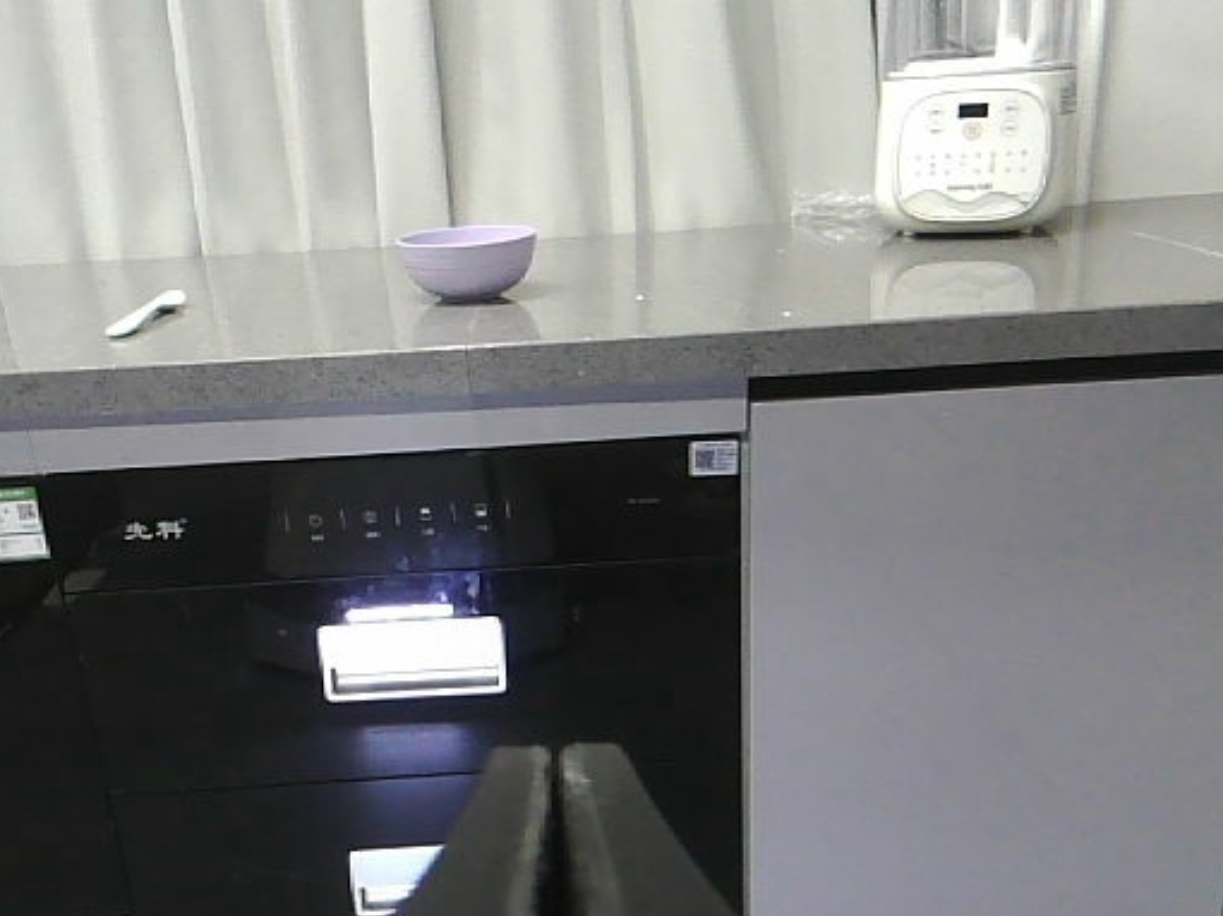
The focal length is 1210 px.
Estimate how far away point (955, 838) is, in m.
1.15
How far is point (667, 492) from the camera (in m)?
1.01
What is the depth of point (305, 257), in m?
1.49
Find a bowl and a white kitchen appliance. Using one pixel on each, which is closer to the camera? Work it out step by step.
Bowl: pixel (471, 262), depth ≈ 108.0 cm
White kitchen appliance: pixel (977, 94), depth ≈ 123.6 cm
Comparison: 108.0 < 123.6
Answer: bowl
